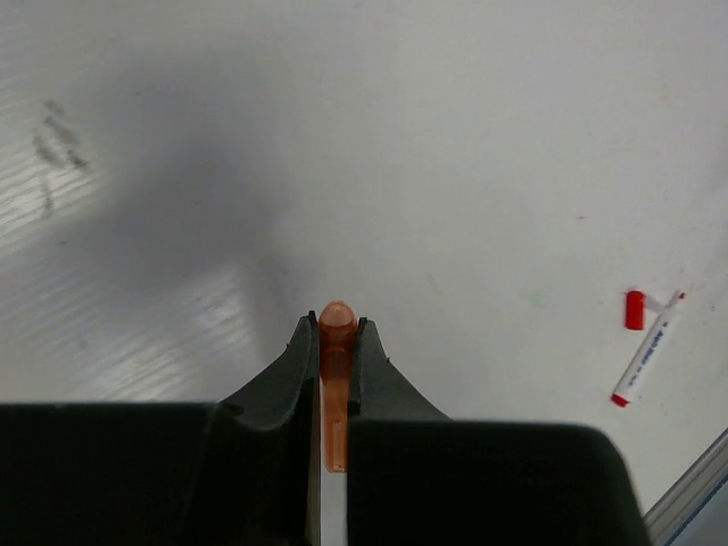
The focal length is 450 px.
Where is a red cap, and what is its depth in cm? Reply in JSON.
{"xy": [635, 298], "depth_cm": 35.0}
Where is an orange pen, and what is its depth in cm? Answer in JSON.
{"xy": [337, 321], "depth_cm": 13.1}
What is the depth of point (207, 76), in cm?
18.1
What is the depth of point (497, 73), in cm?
24.5
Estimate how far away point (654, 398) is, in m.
0.410
